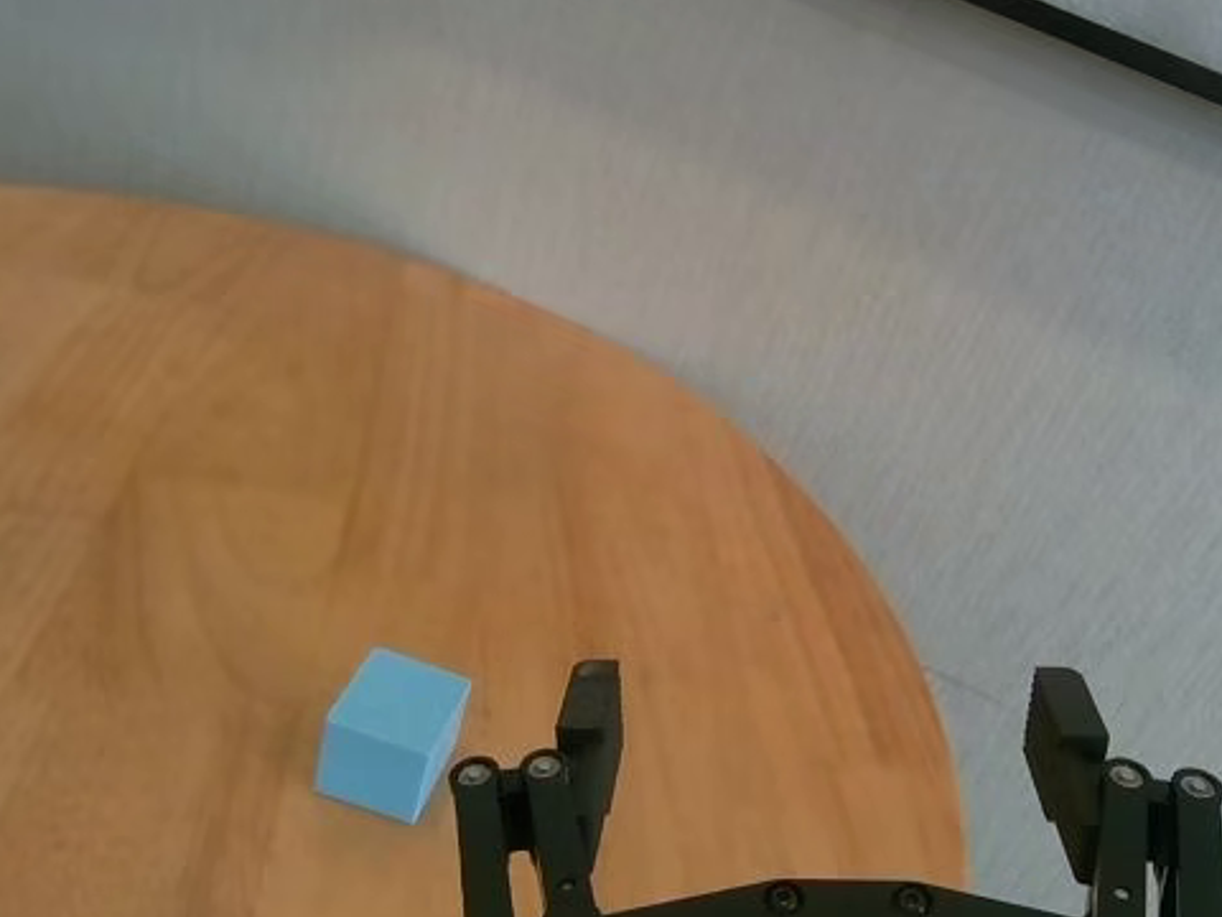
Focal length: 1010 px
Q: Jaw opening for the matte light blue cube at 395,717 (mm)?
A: It's about 34 mm across.
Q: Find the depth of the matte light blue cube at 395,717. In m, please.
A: Estimated at 0.27 m.
